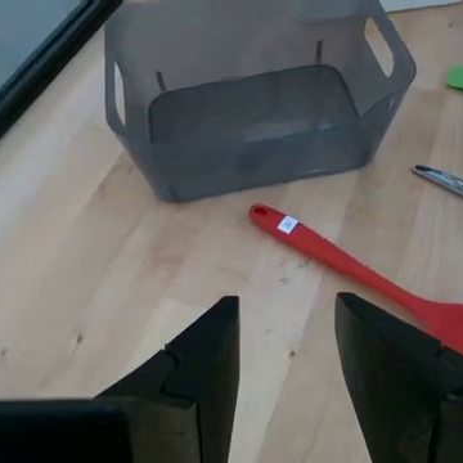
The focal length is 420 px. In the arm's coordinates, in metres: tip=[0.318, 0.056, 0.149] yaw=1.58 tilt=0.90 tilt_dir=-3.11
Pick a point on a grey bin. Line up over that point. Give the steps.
Grey bin: at (255, 116)
Going straight down, the gripper lands at: (272, 407)
Offset right in the image ≈ -0.008 m
Offset up in the image ≈ 0.229 m
Image right, in the arm's axes = (cos(yaw), sin(yaw)) = (cos(1.58), sin(1.58)) = (-0.009, 1.000)
Image up, in the arm's axes = (-sin(yaw), cos(yaw)) = (-1.000, -0.009)
Move = offset right · image right + offset up · image up = -0.008 · (-0.009, 1.000) + 0.229 · (-1.000, -0.009) = (-0.229, -0.010) m
New position = tip + move = (0.318, 0.056) + (-0.229, -0.010) = (0.089, 0.046) m
Distance to move = √((-0.229)² + (-0.010)²) = 0.229 m
Lined up already (within 0.02 m)? 0.229 ≥ 0.02, so no
